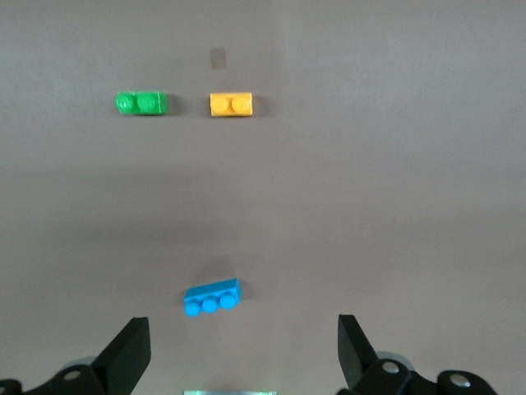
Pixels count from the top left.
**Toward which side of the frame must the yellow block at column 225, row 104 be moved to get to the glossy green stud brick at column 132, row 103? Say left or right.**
Left

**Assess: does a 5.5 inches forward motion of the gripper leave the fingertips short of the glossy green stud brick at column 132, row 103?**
Yes

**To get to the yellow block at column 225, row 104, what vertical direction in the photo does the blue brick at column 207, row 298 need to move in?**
Up

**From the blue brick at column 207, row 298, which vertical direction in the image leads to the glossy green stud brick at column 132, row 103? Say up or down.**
Up

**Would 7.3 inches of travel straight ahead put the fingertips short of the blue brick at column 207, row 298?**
Yes

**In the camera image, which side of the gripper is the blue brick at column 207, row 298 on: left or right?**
Left

